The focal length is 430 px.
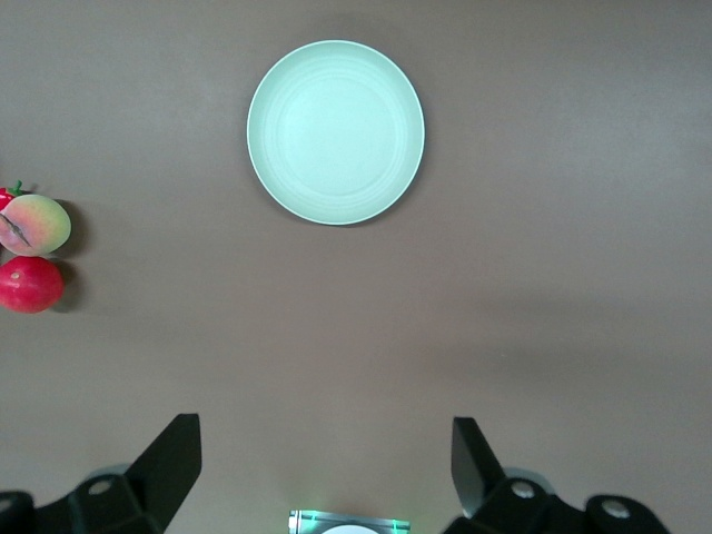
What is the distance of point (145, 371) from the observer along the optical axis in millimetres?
653

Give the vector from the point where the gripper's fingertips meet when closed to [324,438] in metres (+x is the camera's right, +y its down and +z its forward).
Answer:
(-0.042, 0.202, 0.497)

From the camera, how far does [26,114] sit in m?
0.58

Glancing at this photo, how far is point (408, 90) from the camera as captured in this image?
0.53 meters

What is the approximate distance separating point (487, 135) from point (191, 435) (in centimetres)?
52.5

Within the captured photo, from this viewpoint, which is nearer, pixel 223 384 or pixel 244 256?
pixel 244 256

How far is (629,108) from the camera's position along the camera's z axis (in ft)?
1.79

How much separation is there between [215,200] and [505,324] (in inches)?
17.41

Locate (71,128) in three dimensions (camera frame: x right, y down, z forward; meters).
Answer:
(-0.392, -0.192, 0.582)

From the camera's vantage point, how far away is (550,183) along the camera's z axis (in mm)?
569

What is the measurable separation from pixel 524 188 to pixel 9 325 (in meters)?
0.78

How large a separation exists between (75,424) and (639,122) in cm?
93.0

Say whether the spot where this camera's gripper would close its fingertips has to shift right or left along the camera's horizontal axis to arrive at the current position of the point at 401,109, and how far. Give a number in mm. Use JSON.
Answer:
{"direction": "right", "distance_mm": 65}

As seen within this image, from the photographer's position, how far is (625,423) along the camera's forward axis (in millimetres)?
631

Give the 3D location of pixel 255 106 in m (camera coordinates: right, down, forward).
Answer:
(-0.131, -0.205, 0.541)

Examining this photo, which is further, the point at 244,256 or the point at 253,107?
the point at 244,256

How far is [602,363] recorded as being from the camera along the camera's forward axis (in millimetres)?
615

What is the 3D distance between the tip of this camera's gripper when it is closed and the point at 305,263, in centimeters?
45.2

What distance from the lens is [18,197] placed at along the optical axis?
1.824ft

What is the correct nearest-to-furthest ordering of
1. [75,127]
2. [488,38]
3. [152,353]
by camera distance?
1. [488,38]
2. [75,127]
3. [152,353]

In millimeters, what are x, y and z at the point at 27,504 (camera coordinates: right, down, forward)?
(-83, 59, 107)

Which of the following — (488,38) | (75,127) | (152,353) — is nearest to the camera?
(488,38)

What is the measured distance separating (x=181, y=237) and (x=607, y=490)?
2.432ft

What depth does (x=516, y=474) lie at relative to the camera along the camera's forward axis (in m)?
0.65

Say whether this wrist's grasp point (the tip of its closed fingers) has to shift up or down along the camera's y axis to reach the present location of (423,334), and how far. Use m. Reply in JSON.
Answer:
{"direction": "down", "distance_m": 0.034}

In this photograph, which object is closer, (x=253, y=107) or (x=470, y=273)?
(x=253, y=107)

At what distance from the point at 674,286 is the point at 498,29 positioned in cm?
41.9
